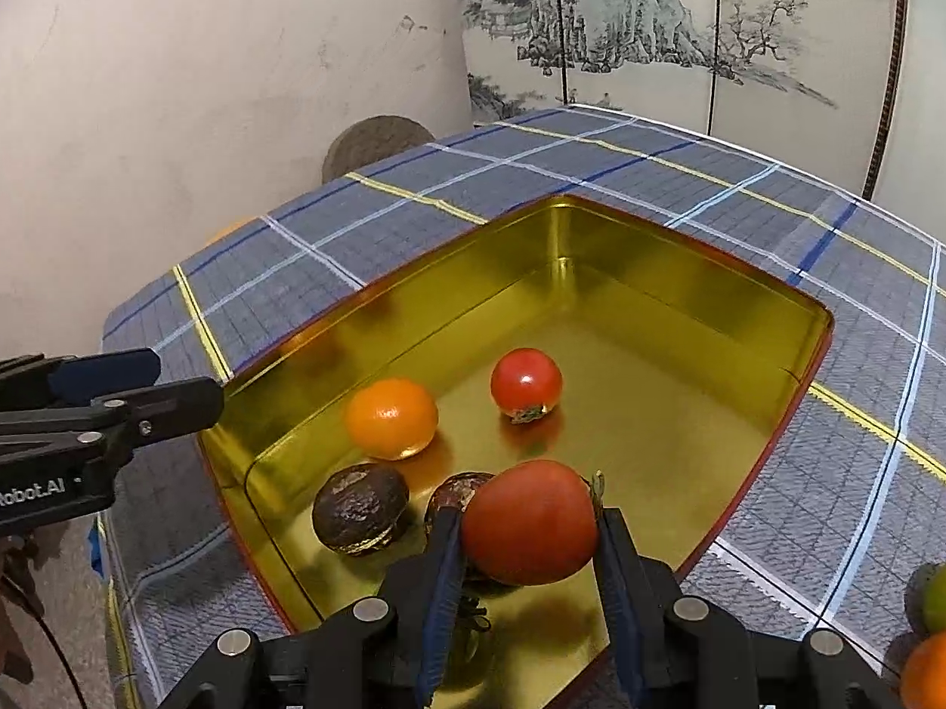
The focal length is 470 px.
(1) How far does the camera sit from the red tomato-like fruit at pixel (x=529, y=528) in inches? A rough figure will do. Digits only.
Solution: 4
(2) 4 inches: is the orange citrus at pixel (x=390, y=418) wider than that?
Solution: No
